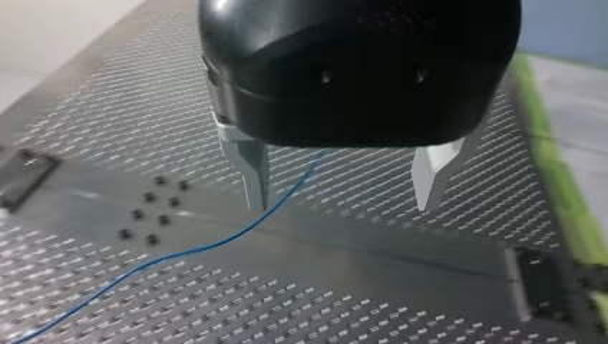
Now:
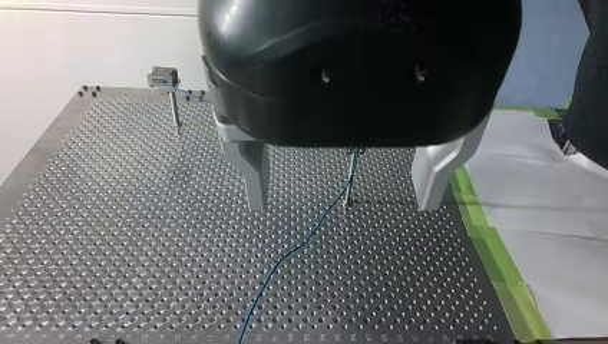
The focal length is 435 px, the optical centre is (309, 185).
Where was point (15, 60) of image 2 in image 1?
out of view
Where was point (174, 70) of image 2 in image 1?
out of view
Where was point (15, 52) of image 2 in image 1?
out of view
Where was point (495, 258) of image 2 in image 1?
[564, 189]
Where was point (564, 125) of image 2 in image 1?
out of view
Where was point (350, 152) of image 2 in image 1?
hidden
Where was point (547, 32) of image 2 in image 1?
out of view
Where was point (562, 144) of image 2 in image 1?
out of view
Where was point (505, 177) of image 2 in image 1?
[583, 124]
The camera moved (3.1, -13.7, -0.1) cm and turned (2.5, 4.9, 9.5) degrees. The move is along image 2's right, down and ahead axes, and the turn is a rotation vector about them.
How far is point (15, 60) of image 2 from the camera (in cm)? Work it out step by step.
Match in image 1: out of view, so can't triangulate
Depth by eye ≈ 144.1 cm
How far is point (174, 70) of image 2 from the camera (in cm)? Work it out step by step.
Match in image 1: out of view, so can't triangulate
Depth by eye ≈ 82.0 cm
